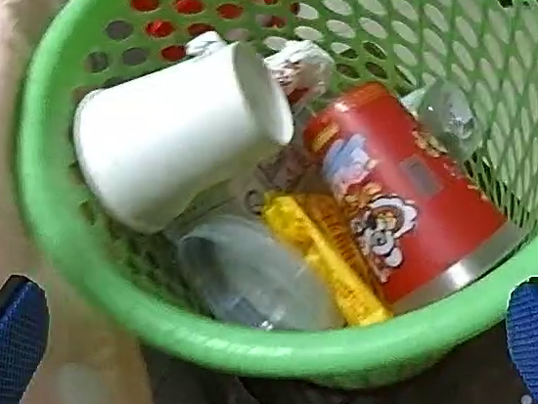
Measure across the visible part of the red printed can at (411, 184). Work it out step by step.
Real size ≈ 6.3 cm
Edges: (346, 218), (455, 162)
Apparent size = √((455 − 346)² + (218 − 162)²) = 123 px
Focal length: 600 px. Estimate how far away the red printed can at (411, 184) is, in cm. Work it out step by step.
Depth = focal length × real size ÷ apparent size = 600 × 6.3 ÷ 123 = 30.7 cm
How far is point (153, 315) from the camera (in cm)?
18.6
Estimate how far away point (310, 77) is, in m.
0.32
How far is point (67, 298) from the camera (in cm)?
21.4
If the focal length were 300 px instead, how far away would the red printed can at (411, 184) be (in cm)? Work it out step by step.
Depth = focal length × real size ÷ apparent size = 300 × 6.3 ÷ 123 = 15.4 cm
